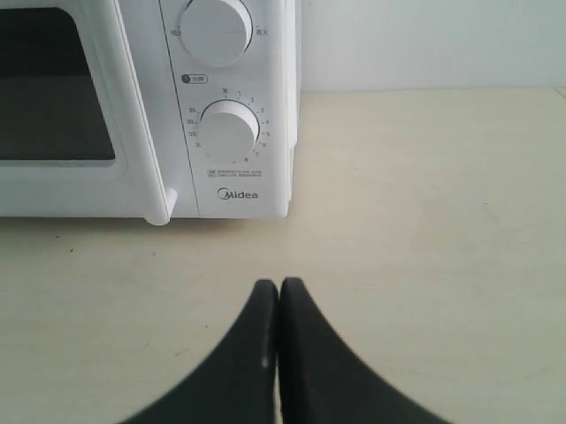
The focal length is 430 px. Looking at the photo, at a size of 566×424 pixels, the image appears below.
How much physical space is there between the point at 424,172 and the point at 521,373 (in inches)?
9.33

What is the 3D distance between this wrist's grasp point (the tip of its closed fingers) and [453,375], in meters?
0.21

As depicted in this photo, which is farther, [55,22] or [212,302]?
[212,302]

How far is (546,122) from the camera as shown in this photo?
1.802 ft

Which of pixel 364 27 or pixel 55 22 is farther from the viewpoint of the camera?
pixel 364 27

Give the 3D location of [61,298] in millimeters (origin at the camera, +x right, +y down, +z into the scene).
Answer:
(-175, 84, 351)

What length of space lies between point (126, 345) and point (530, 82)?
0.63 metres

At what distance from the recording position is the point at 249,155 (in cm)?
34.9

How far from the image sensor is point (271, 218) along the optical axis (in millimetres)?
391

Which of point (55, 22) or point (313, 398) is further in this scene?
point (55, 22)

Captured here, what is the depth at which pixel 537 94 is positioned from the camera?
0.62 m

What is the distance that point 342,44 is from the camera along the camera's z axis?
610mm

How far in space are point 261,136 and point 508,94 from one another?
449 mm

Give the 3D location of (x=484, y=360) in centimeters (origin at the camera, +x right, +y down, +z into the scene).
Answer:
(13.3, 11.0, 28.9)

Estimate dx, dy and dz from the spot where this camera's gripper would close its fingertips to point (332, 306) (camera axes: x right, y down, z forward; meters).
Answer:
(0.040, 0.055, 0.211)

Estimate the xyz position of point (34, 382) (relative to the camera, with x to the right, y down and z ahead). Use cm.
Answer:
(-16.4, 12.6, 29.2)

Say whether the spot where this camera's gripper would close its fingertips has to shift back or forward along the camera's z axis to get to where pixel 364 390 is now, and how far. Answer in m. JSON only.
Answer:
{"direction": "back", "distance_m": 0.054}

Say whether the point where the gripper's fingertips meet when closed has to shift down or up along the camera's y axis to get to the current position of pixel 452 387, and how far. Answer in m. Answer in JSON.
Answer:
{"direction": "down", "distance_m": 0.090}

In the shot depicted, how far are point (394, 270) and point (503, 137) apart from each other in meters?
0.27

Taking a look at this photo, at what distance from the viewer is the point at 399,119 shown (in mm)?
577

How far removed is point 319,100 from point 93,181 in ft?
1.23

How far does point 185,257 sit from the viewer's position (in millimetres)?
383

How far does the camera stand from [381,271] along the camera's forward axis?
1.173ft

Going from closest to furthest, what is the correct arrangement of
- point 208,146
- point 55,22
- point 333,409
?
point 333,409, point 55,22, point 208,146

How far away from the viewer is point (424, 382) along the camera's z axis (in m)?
0.28

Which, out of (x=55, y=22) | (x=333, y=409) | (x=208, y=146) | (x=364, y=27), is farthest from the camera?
(x=364, y=27)
